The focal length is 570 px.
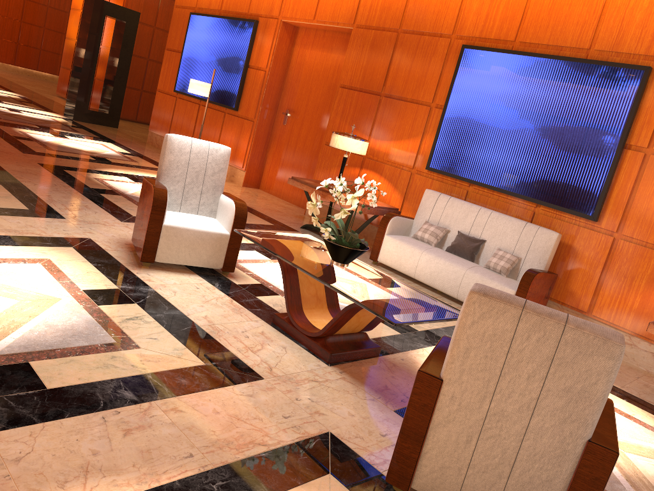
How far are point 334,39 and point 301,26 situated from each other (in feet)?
2.40

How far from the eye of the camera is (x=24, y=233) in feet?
13.9

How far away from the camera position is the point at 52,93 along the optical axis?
54.4 ft

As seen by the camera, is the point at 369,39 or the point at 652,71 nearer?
the point at 652,71

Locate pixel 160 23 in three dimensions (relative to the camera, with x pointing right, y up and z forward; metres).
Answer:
(-4.21, 5.03, 14.33)

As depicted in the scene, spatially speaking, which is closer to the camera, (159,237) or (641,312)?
(159,237)

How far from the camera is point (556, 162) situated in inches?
220

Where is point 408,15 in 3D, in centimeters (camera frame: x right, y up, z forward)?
(100, 255, 697)

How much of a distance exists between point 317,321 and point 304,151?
519cm

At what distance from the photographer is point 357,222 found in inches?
292

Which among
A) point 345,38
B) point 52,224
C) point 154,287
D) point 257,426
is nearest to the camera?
point 257,426

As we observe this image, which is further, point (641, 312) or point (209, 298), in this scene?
point (641, 312)

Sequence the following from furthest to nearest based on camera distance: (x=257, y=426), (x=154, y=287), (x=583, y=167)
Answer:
1. (x=583, y=167)
2. (x=154, y=287)
3. (x=257, y=426)

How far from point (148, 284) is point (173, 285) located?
0.18 meters

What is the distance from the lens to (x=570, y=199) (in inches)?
215

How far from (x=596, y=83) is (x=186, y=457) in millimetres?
4949

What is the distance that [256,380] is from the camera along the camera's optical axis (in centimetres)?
297

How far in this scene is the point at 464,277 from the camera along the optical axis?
5.43 metres

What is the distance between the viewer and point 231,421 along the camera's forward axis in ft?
8.32

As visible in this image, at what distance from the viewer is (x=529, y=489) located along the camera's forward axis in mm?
2098

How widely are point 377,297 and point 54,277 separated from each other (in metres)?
2.05

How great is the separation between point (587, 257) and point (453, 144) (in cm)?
189

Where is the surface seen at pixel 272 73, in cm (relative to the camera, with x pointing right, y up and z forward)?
(-85, 233, 882)
